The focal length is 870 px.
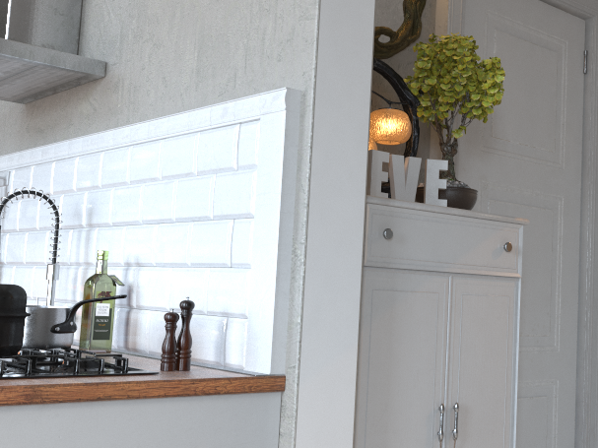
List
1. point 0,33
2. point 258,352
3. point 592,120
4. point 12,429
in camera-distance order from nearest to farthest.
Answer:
point 12,429 < point 258,352 < point 0,33 < point 592,120

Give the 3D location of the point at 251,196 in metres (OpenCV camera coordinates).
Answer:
(-0.11, -0.07, 2.11)

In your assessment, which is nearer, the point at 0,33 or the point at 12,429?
the point at 12,429

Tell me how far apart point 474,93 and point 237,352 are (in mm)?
1071

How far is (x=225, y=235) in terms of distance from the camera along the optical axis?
7.19ft

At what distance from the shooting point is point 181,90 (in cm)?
253

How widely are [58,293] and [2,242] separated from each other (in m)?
0.59

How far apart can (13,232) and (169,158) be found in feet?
3.85

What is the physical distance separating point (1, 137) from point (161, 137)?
1432 mm

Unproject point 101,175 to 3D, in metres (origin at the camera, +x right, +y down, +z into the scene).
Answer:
(-0.60, -0.15, 2.80)

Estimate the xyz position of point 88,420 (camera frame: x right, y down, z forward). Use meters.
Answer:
(-0.40, 0.38, 1.75)

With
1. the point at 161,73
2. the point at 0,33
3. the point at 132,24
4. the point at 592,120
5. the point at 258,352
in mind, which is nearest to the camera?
the point at 258,352

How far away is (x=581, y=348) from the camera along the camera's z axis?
131 inches

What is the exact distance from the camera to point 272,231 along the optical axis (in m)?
2.04

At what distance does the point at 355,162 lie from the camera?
210cm

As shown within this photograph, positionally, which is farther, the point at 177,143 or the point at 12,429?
the point at 177,143

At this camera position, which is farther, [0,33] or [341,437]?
[0,33]

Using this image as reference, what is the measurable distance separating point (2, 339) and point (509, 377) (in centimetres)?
138

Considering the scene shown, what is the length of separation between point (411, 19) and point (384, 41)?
138 mm

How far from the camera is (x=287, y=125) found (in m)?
2.04

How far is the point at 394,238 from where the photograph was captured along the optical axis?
222 centimetres

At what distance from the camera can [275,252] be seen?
2019mm

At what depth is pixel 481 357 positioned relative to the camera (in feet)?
7.91
